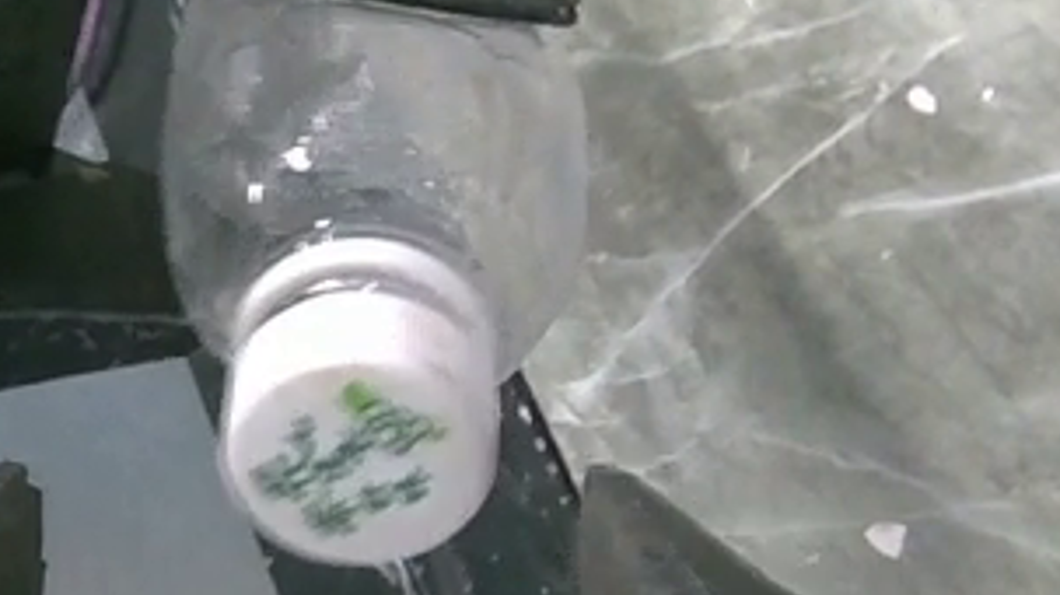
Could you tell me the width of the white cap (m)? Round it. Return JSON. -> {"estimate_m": 0.03}
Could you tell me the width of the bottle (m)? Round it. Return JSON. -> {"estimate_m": 0.05}
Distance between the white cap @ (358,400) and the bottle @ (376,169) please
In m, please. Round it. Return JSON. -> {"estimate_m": 0.04}
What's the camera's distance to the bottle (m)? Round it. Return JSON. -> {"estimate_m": 0.17}
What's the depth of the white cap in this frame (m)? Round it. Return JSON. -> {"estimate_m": 0.14}
